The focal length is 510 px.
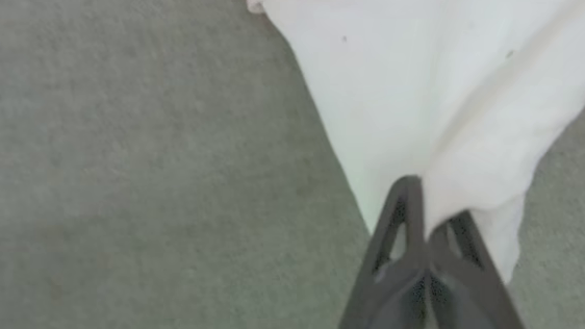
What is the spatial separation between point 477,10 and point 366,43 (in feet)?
0.118

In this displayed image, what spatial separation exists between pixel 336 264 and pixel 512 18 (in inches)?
3.98

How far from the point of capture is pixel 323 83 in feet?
0.528

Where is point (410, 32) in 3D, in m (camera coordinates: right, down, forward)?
(0.036, -0.041, 0.153)

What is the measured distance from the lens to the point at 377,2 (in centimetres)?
16.1

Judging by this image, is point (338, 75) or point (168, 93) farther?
point (168, 93)

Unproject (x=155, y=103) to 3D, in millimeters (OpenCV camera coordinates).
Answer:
(-47, -22, 197)

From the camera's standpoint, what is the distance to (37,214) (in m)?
0.201

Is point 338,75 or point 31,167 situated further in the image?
point 31,167

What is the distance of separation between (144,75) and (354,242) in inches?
3.77

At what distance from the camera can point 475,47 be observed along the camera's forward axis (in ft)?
0.461

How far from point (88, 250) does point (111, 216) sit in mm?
13

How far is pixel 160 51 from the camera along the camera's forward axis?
0.652 ft

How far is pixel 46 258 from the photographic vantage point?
200 mm

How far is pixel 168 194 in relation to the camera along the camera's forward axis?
19.3 centimetres

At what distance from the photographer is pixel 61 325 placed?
19.8 cm

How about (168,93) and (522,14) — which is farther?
(168,93)

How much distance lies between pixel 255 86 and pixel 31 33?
0.086 metres

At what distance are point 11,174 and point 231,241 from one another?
0.080 m

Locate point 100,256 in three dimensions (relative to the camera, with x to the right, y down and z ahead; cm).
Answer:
(-6.2, 3.0, 19.6)

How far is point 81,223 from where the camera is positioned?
198 millimetres
